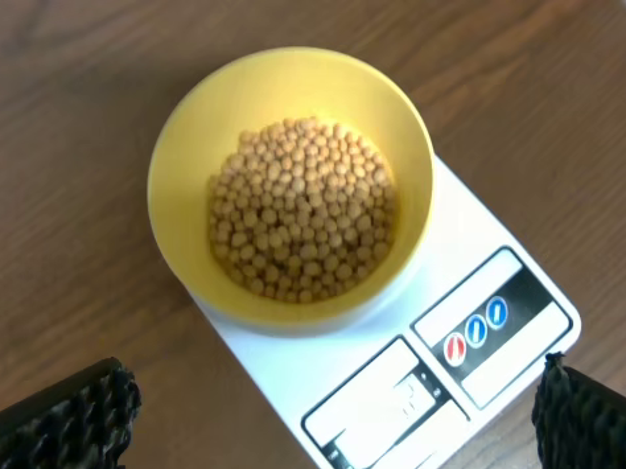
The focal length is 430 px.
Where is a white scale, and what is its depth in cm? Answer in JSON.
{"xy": [384, 389], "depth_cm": 21.6}
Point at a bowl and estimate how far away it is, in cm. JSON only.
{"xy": [281, 83], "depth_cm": 20.3}
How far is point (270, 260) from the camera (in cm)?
20.5
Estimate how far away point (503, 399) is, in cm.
21.7
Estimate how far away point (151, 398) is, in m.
0.242
